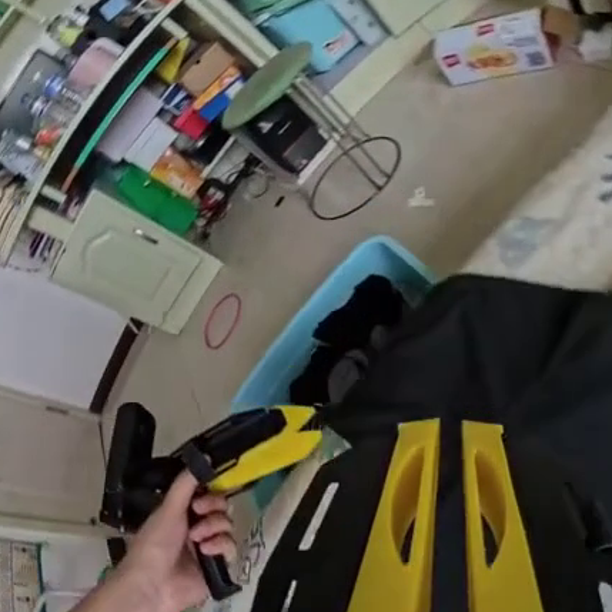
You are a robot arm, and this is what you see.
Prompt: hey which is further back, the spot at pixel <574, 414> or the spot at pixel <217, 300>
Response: the spot at pixel <217, 300>

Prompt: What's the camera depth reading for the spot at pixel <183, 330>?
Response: roughly 215.5 centimetres

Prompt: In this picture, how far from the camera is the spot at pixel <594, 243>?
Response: roughly 33.4 centimetres

